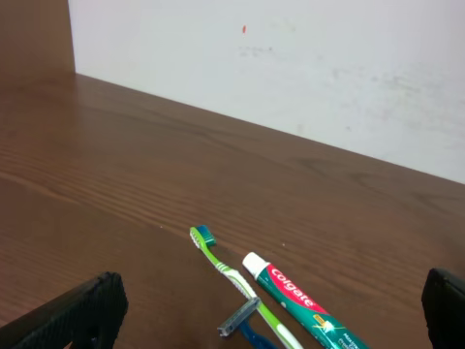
How far forward must the end effector still travel before its fingertips draw level with the toothpaste tube at pixel <301, 305>?
Options: 0.218 metres | 0.039 metres | 0.123 metres | 0.069 metres
Answer: 0.123 metres
How far forward must the end effector still travel before its fingertips draw level with the green toothbrush at pixel <202, 237>?
Options: 0.316 metres | 0.194 metres
Answer: 0.194 metres
To center the toothpaste tube at pixel <301, 305> on the gripper's axis, what sideways and vertical motion is required?
Options: left by 0.030 metres, then down by 0.148 metres | right by 0.030 metres, then up by 0.148 metres | right by 0.030 metres, then down by 0.148 metres | left by 0.030 metres, then up by 0.148 metres
Answer: right by 0.030 metres, then down by 0.148 metres
How much lateral travel brings the tool tip in line with the green toothbrush at pixel <202, 237>?
Options: left by 0.066 metres | right by 0.066 metres
Answer: left by 0.066 metres
